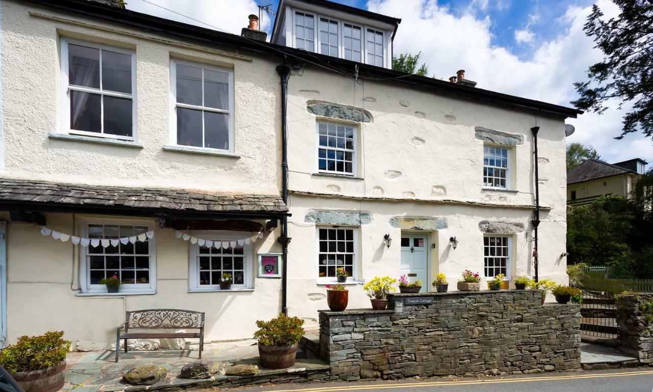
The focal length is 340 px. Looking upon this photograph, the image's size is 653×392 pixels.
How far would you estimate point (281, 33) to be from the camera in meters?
11.9

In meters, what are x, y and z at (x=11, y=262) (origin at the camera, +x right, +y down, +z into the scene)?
(-6.01, 1.26, 6.43)

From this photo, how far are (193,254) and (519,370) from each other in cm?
813

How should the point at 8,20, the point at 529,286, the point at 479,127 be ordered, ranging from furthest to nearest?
the point at 479,127 > the point at 529,286 > the point at 8,20

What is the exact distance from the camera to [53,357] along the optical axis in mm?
4984

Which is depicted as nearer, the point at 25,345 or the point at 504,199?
the point at 25,345

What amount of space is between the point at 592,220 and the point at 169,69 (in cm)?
2168

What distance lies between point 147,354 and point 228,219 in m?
3.02

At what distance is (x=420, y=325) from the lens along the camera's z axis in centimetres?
706

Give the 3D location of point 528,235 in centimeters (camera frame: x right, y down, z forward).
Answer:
(662, 128, 1105)

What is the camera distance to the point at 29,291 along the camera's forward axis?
255 inches

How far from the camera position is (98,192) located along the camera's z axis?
6.59 metres

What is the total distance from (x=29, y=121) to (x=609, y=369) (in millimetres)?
14108

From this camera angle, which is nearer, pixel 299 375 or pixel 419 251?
pixel 299 375

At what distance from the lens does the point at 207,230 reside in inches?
294

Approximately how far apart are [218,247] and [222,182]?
1.50 m

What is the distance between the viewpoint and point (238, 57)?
8086mm

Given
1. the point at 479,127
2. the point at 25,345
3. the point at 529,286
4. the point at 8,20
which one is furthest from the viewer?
the point at 479,127

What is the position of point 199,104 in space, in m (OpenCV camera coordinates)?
(-3.03, -2.18, 8.00)

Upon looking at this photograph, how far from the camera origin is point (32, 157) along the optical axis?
6.66 metres

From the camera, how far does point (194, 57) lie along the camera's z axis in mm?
7832

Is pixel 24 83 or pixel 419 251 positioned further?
pixel 419 251

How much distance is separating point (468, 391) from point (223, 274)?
18.0 feet
